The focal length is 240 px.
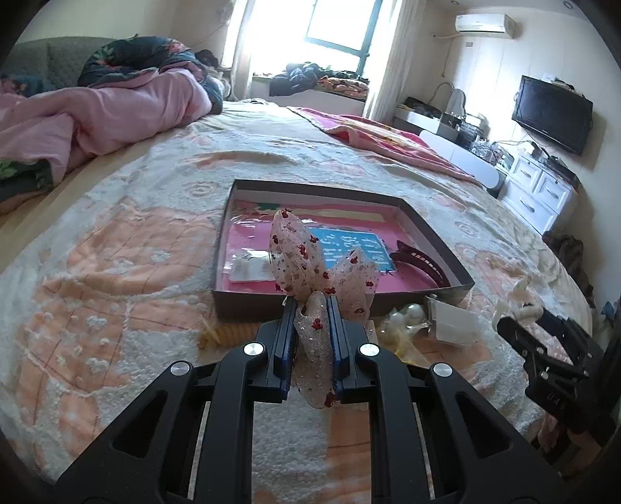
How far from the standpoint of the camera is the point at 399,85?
2297mm

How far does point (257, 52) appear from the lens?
1.891 m

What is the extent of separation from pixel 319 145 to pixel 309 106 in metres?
2.177

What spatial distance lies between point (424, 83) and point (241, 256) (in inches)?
132.73

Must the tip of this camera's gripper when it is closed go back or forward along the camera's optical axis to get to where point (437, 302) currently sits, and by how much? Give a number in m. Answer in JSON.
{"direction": "forward", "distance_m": 0.073}

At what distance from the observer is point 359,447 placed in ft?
0.404

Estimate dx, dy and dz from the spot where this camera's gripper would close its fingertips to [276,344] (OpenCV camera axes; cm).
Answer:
(-1.1, 0.0, -5.2)

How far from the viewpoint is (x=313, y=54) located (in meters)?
2.414

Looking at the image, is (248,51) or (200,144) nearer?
(200,144)

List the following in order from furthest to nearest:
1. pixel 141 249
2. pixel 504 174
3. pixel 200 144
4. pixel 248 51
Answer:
pixel 248 51, pixel 504 174, pixel 200 144, pixel 141 249

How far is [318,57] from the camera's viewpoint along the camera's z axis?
8.049 feet

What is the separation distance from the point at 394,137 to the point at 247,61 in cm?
184.5

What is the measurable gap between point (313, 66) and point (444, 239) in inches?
112.04

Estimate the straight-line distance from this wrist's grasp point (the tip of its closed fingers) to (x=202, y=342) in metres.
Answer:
0.101

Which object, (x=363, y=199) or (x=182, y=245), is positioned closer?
(x=182, y=245)

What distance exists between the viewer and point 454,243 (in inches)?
15.90

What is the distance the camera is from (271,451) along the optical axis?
0.366 ft

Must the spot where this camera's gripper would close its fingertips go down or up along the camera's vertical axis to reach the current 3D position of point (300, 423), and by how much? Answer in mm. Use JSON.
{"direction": "down", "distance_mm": 88}

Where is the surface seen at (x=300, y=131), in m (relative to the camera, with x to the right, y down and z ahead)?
(-0.034, -0.448, 0.850)

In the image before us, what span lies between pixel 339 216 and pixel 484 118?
2454mm

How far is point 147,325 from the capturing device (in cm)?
16.3

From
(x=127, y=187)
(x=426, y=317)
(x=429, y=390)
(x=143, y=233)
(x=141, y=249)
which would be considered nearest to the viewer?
(x=429, y=390)

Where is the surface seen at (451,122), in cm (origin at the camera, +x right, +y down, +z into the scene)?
(151.7, -134.2, 198.5)

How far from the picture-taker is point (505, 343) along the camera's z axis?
21.4 centimetres

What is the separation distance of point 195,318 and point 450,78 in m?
3.353

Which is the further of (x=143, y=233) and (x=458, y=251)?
(x=458, y=251)

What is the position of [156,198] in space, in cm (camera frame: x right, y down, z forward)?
(-24.9, -7.9, 32.8)
